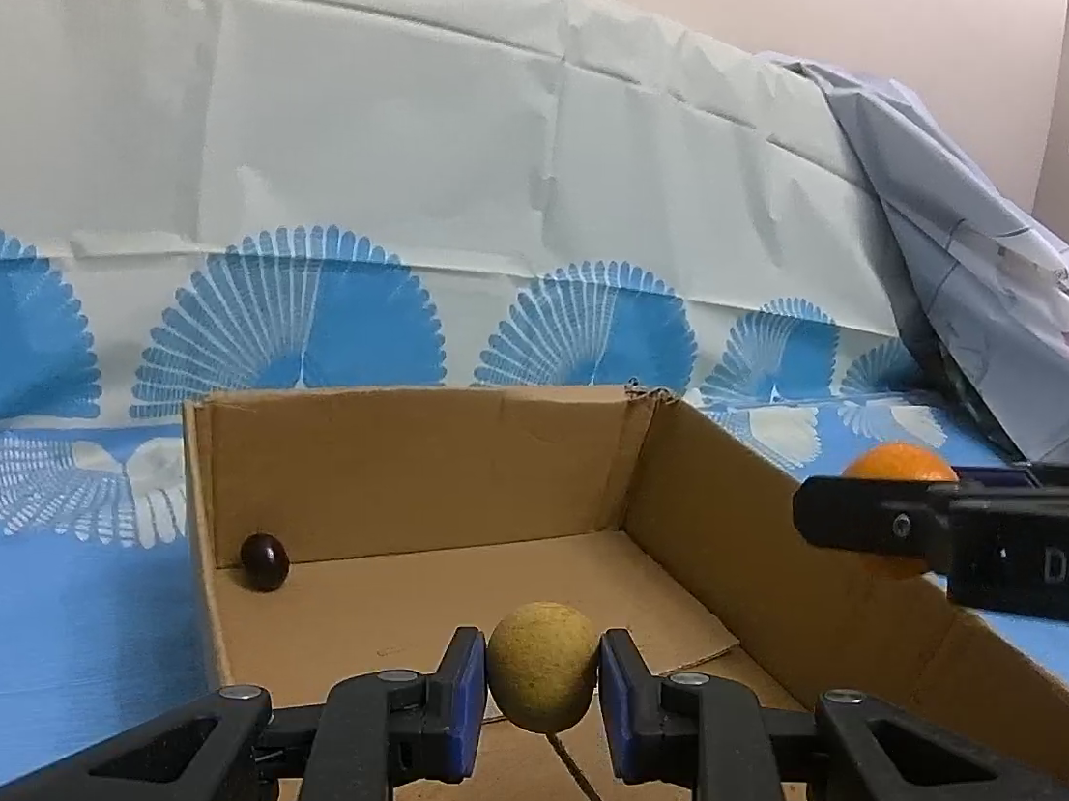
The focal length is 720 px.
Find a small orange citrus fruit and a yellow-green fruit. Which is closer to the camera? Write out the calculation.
Small orange citrus fruit: at (896, 460), depth ≈ 17.8 cm
Yellow-green fruit: at (542, 652), depth ≈ 13.5 cm
Compare the depths: 13.5 < 17.8
Closer to the camera: yellow-green fruit
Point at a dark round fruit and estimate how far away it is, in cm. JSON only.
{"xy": [263, 557], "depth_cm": 34.9}
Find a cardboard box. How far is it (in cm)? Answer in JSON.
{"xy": [423, 512], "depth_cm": 40.8}
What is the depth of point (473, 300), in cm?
63.7
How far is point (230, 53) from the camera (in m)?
0.451
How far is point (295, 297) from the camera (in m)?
0.542
